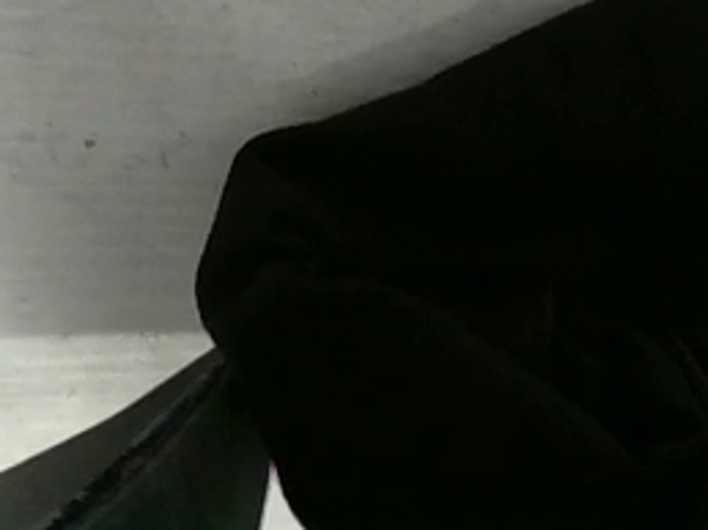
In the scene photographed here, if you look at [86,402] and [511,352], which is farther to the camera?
[86,402]

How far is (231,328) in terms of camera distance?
0.441 feet

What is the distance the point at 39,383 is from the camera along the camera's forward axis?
0.16 metres

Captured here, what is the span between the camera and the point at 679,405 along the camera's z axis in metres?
0.12

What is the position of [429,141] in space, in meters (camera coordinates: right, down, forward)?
(0.009, -0.015, 0.131)

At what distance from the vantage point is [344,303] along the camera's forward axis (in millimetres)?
129

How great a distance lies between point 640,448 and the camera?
0.430 feet

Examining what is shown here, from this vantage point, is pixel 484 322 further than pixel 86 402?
No

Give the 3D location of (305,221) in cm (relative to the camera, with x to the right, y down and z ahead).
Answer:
(-0.5, -0.5, 13.3)

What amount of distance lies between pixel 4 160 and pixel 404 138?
0.05m

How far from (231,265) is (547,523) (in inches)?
1.94

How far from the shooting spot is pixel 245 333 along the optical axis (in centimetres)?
13.3

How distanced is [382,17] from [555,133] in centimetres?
2.6

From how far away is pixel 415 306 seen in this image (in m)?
0.13

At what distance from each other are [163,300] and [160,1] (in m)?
0.05

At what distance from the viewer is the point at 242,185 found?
133 mm

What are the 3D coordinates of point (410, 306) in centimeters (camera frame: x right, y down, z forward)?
(0.7, 0.5, 12.9)

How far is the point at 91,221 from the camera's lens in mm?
139

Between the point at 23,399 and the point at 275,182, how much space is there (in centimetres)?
5.6
